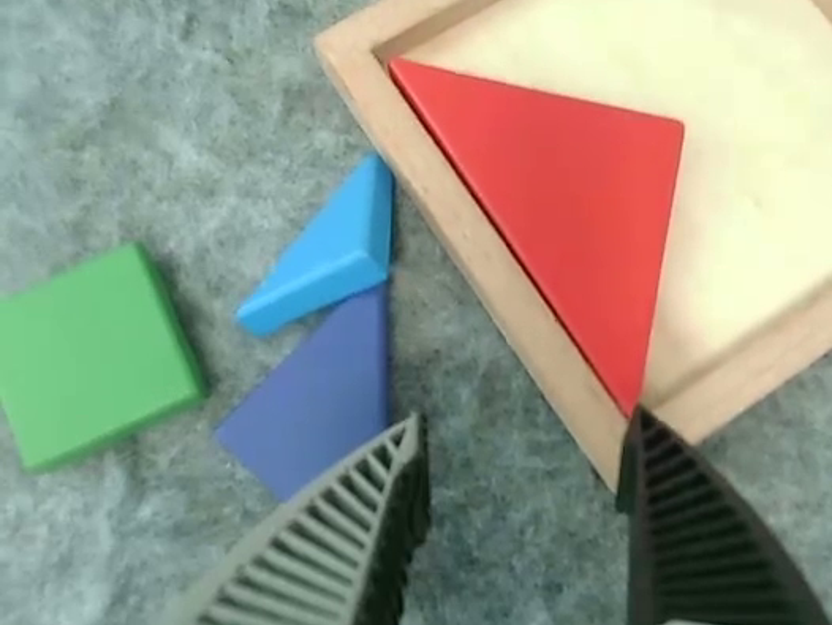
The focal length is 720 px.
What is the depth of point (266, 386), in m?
0.14
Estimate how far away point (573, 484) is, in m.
0.16
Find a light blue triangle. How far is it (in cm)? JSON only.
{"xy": [325, 258], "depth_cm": 14.5}
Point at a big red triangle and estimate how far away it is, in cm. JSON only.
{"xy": [568, 203], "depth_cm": 15.7}
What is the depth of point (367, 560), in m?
0.09
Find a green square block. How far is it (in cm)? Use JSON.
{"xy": [87, 355], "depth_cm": 14.4}
